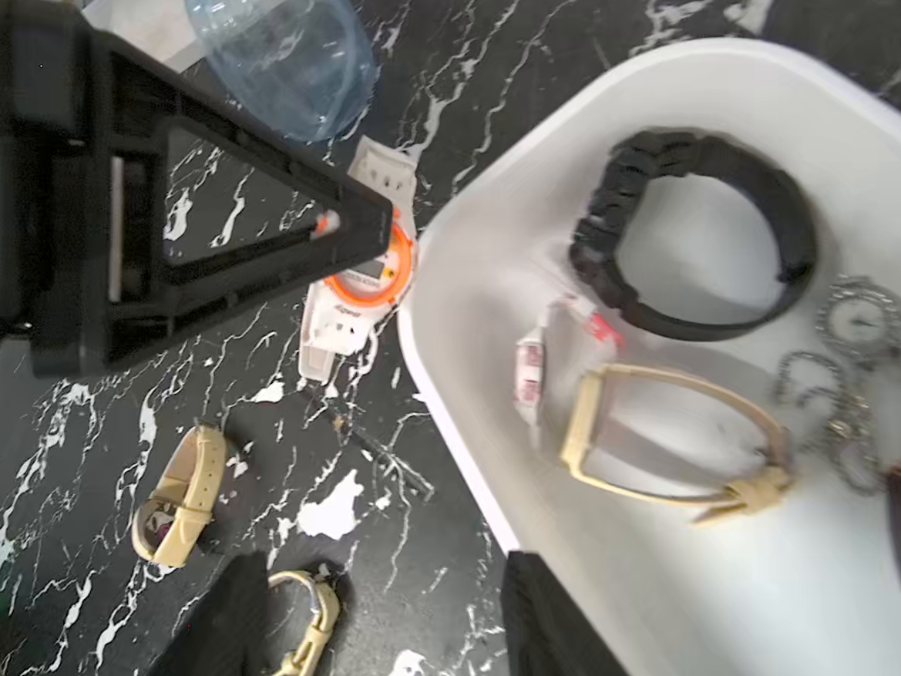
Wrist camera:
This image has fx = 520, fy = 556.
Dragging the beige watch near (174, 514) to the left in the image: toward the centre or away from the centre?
Away from the centre.
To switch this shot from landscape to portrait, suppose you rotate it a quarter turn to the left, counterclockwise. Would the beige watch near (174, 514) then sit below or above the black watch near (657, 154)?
Below.
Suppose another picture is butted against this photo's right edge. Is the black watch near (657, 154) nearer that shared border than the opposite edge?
Yes.
